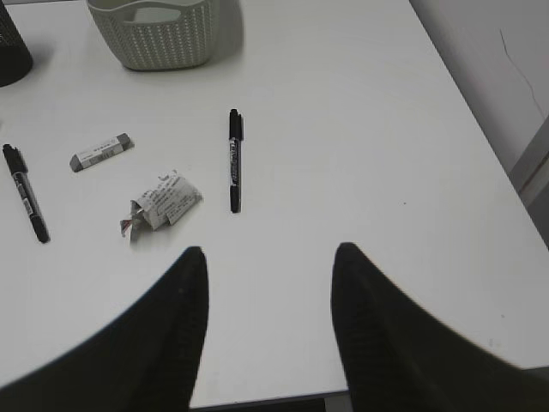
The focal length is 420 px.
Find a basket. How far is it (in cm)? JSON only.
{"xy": [151, 34], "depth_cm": 48.4}
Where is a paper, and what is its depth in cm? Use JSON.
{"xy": [163, 203], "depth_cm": 37.4}
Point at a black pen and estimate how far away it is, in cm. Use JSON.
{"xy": [18, 167], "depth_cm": 43.2}
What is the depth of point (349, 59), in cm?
54.7
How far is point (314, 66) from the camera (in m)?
0.539
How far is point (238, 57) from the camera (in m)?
0.552
